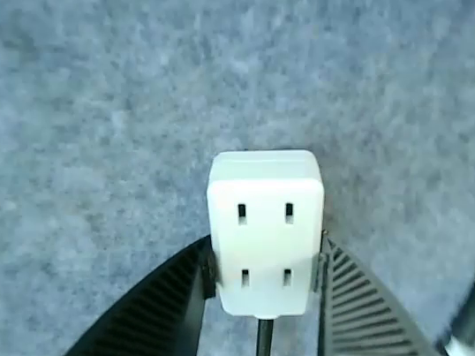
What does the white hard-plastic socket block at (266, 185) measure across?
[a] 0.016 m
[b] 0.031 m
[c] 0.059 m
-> [b]
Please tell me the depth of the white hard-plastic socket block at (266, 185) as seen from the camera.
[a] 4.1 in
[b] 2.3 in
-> [a]
